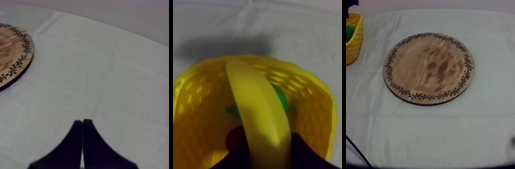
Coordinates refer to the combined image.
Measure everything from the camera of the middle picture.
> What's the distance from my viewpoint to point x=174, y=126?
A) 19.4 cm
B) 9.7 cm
A
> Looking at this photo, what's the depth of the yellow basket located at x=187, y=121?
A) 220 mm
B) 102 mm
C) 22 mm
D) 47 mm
A
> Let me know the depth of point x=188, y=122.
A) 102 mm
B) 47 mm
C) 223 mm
C
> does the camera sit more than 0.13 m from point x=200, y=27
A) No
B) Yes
B
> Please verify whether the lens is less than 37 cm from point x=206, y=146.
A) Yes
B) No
A
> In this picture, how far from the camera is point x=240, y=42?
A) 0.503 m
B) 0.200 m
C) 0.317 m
C
